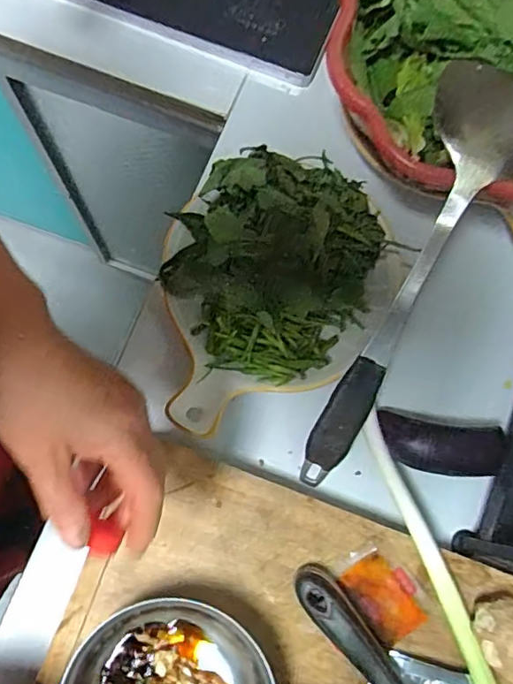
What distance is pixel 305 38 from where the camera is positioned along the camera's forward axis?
3.040 feet

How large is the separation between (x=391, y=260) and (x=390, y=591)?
10.37 inches

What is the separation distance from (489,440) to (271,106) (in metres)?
0.373

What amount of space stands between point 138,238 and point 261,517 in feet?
2.280

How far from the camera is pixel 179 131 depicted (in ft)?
1.934

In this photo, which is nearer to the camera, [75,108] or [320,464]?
[320,464]

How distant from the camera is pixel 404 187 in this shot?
507mm

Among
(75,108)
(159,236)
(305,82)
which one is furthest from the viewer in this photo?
(159,236)

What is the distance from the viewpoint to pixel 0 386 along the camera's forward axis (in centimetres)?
24.8

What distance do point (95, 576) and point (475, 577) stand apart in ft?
0.916

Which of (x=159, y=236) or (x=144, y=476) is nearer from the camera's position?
(x=144, y=476)

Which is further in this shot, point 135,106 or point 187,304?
point 135,106

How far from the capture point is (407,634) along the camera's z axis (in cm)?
38.5

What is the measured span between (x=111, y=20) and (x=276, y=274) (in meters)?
0.322

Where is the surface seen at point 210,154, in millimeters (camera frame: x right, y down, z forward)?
(-52, -206, 616)

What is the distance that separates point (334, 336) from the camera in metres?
0.461

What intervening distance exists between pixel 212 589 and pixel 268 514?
6.8 centimetres

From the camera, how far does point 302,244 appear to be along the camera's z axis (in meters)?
0.408

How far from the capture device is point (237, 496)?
40.8 cm

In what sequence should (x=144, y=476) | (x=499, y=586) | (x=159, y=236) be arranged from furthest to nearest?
(x=159, y=236)
(x=499, y=586)
(x=144, y=476)

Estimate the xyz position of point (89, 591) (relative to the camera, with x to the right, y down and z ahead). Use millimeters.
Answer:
(-122, 183, 385)

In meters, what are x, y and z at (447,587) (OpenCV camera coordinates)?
(0.138, 0.178, 0.396)

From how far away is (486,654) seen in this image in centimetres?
36.9
